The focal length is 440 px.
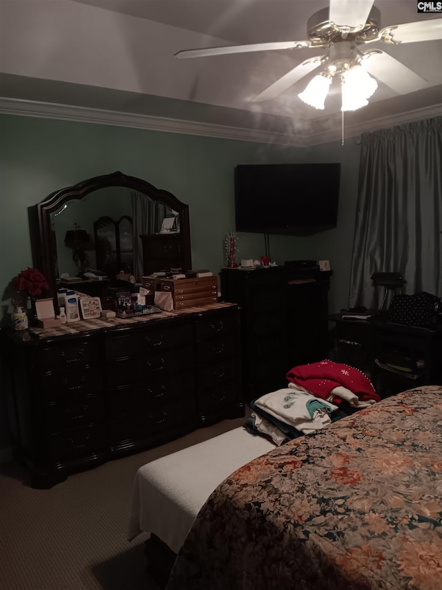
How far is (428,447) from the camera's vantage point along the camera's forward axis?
5.15ft

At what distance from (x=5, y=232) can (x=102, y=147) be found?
93 cm

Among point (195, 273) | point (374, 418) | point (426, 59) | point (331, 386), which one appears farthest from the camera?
point (195, 273)

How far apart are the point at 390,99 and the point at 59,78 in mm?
2316

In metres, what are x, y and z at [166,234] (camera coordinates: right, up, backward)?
(-0.45, 0.49, -3.60)

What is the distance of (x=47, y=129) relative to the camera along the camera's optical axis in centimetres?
304

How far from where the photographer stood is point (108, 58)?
262 centimetres

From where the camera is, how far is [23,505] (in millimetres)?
2582

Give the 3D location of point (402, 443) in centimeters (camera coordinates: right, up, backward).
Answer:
(66, -54, -162)

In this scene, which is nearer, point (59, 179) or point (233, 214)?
point (59, 179)

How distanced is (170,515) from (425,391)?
51.9 inches

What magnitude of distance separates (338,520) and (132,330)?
1.99 meters

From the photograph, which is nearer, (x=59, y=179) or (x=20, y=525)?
(x=20, y=525)

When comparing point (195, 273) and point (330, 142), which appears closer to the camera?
point (195, 273)

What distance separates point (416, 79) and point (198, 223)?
2.13 m

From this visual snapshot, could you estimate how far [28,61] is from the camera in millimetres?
2400

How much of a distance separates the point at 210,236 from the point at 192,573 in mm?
2898

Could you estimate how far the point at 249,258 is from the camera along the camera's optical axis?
4273mm

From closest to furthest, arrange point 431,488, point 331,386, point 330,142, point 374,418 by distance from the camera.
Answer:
point 431,488, point 374,418, point 331,386, point 330,142

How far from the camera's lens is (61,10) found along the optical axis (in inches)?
95.7

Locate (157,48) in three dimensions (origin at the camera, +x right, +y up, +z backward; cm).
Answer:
(-40, 154, -277)

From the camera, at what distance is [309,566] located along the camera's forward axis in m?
1.16

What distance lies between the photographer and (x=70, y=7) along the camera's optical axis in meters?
2.45
